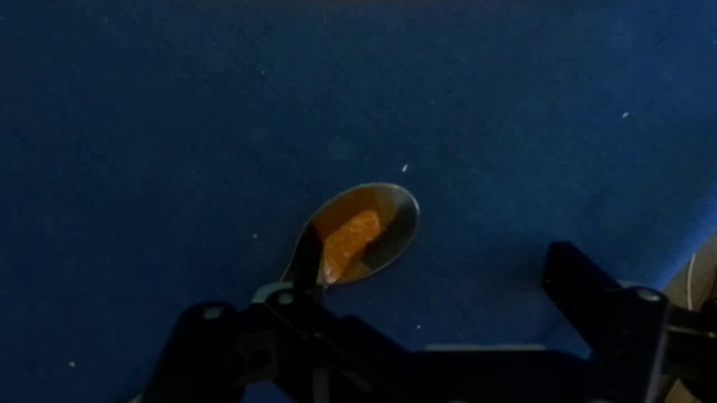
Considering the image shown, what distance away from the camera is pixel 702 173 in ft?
0.54

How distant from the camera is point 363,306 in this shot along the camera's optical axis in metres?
0.17

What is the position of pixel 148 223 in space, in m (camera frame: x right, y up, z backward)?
(-0.086, -0.008, -0.167)

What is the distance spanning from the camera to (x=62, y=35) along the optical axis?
0.16 m

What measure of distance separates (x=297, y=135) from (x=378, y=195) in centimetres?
4.0

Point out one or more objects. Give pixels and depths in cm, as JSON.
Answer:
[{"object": "blue bench", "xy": [392, 112], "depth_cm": 16.3}, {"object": "silver spoon", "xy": [400, 229], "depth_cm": 16.5}]

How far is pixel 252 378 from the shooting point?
115 mm

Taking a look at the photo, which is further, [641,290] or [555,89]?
[555,89]

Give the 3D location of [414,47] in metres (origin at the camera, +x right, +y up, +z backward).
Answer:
(0.021, 0.061, -0.161)

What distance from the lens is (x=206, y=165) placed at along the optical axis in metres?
0.17

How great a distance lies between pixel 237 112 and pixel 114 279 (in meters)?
0.09

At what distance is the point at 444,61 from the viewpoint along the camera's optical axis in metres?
0.16

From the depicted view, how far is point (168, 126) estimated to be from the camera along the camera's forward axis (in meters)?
0.16

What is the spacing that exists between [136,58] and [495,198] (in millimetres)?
152

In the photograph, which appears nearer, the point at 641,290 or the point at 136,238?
the point at 641,290

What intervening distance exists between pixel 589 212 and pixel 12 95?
23.4cm

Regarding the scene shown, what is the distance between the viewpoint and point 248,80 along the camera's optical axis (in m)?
0.16
